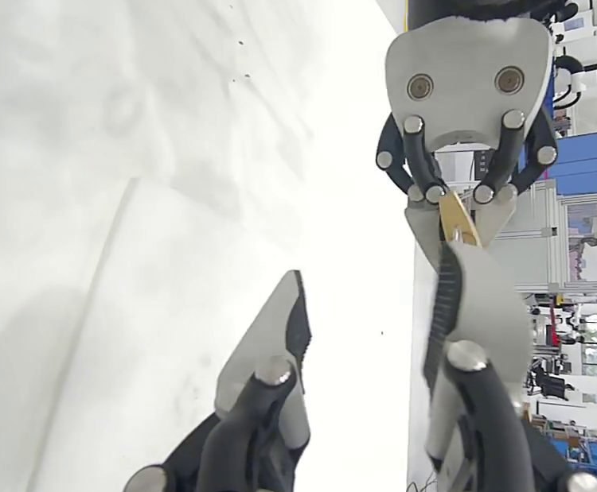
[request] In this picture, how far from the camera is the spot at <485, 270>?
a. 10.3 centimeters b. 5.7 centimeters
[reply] a.
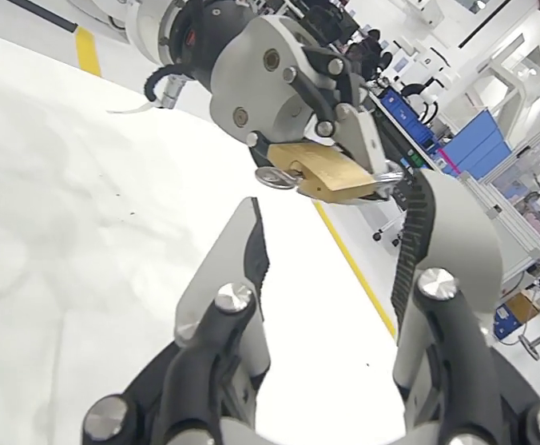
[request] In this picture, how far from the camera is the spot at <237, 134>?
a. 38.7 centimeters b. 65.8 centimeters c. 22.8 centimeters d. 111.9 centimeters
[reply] c.
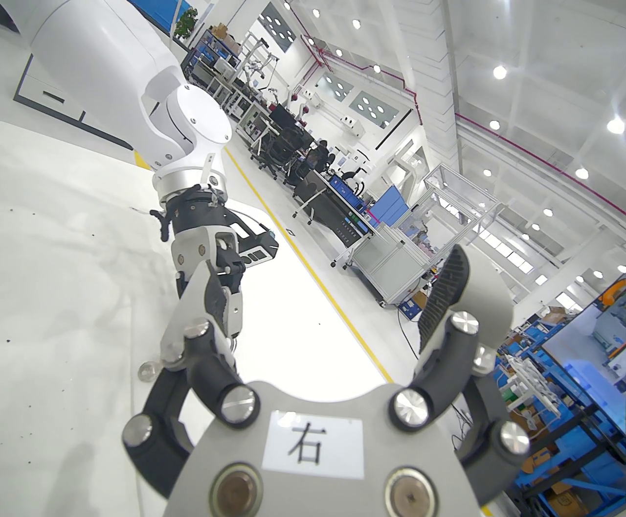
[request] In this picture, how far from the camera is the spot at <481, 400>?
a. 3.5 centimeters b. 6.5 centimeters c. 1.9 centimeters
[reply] b.
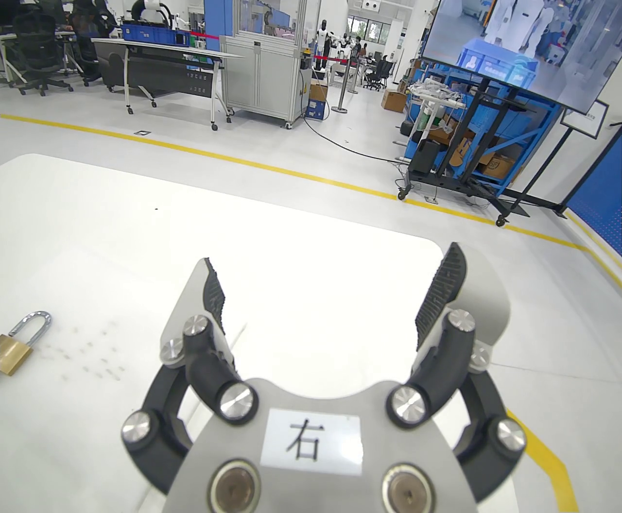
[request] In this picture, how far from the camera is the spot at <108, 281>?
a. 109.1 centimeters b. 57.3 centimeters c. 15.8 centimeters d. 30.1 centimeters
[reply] d.
